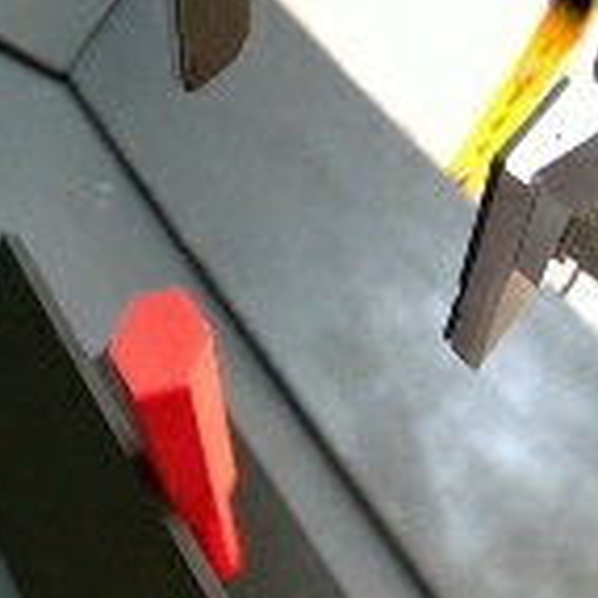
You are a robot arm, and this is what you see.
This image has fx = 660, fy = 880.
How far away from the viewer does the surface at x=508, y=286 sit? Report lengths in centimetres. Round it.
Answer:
11 cm.
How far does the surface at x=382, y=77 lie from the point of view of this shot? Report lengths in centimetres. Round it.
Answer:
156 cm.
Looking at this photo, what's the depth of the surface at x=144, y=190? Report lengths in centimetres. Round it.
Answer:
48 cm.
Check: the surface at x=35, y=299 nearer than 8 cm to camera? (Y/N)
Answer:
N.
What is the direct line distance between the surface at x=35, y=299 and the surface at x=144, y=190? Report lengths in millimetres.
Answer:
307 mm.
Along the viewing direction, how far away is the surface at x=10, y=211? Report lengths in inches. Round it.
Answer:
13 in.
